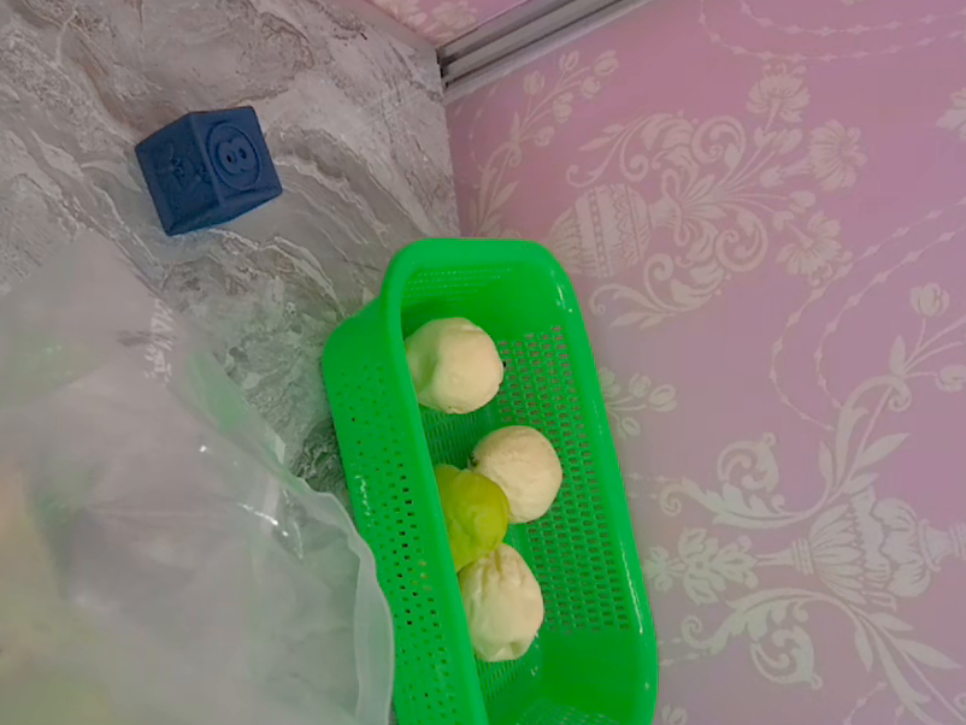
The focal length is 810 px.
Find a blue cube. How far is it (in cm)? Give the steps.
Position in the image: (211, 177)
Endpoints: (147, 188), (267, 147)
Apparent size = sqrt((267 - 147)**2 + (188 - 147)**2) = 127 px
Actual size ~ 7.4 cm
Distance = focal length * actual size / apparent size = 810 * 7.4 / 127 = 47.2 cm
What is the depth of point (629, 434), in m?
0.71
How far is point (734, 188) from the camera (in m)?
0.68
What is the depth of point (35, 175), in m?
0.43
